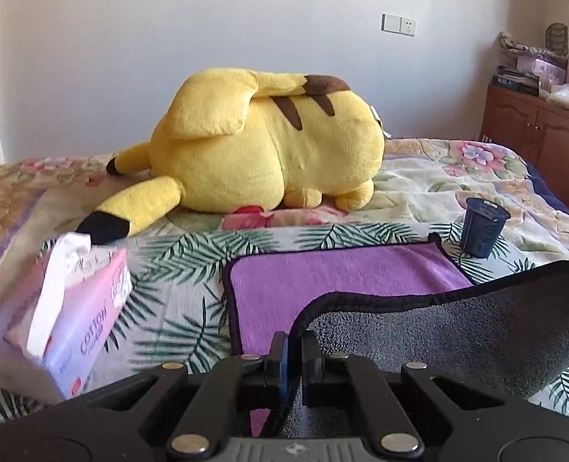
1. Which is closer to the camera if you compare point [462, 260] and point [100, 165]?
point [462, 260]
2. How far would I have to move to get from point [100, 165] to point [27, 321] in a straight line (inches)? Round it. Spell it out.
twenty-three inches
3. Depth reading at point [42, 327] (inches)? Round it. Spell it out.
eight inches
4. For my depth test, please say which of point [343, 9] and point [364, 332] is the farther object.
point [343, 9]
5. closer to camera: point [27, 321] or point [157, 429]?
point [157, 429]
